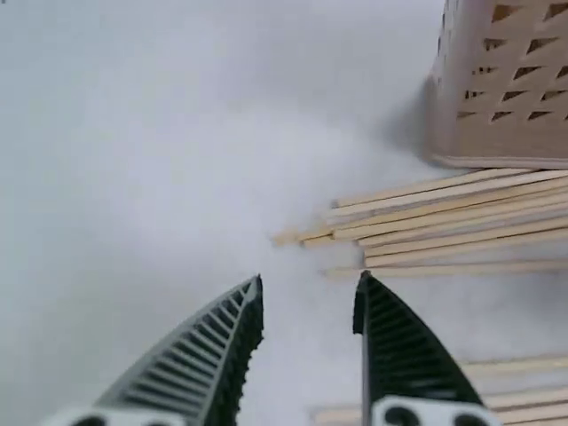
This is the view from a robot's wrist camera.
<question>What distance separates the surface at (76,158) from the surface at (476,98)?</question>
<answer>My estimate is 25.9 cm.</answer>
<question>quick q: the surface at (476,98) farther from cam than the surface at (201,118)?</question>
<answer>No</answer>
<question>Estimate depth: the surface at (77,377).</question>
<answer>Estimated at 24.5 cm.</answer>
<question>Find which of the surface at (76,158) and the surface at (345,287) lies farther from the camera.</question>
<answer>The surface at (76,158) is the more distant one.</answer>
